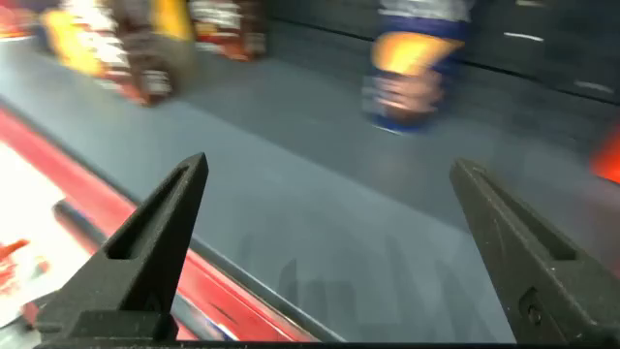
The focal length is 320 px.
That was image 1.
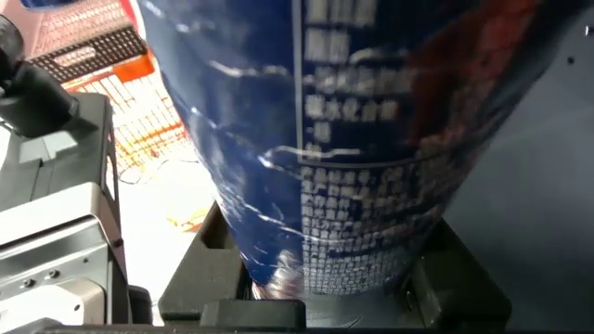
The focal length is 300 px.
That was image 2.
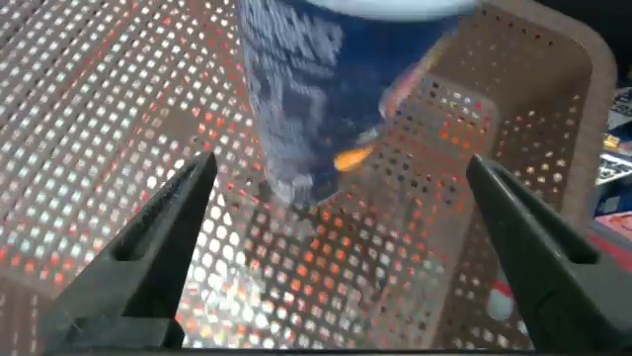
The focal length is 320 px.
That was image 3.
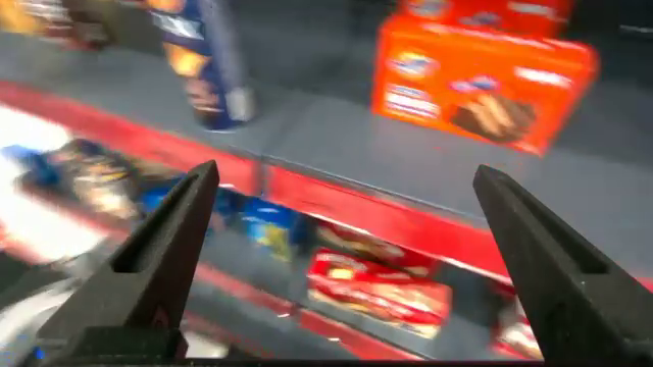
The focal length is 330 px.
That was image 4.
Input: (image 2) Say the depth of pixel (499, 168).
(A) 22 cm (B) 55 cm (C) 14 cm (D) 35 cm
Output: (A)
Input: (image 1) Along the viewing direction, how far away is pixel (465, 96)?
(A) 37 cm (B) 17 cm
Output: (A)
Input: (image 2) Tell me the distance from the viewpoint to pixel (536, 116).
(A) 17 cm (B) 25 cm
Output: (B)
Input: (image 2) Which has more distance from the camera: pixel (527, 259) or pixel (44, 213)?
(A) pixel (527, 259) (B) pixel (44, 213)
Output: (B)
